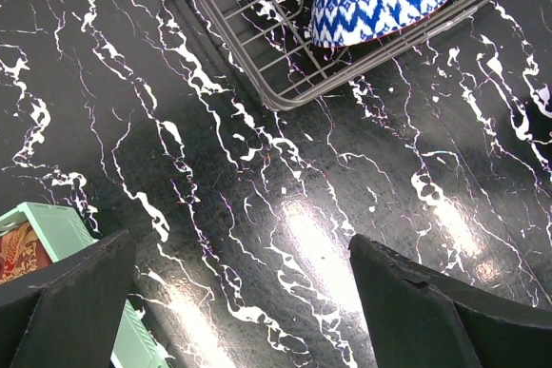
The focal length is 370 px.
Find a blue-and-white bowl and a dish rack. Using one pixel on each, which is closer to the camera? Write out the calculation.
Blue-and-white bowl: at (368, 0), depth: about 27.7 cm
Dish rack: at (257, 2), depth: about 37.9 cm
Comparison: 27.7 < 37.9
Closer to the camera: blue-and-white bowl
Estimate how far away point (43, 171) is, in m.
0.346
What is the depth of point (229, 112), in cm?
36.6
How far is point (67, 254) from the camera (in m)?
0.274
